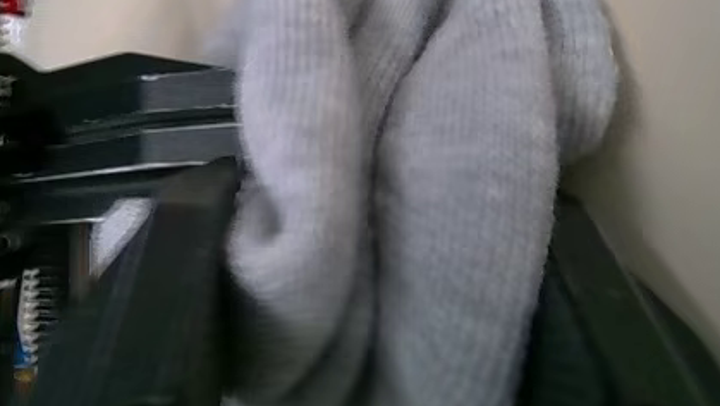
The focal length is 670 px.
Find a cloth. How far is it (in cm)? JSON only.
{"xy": [413, 40], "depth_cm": 8.8}
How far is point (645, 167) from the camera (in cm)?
7.7
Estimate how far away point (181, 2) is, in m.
0.248
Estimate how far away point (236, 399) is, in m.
0.076
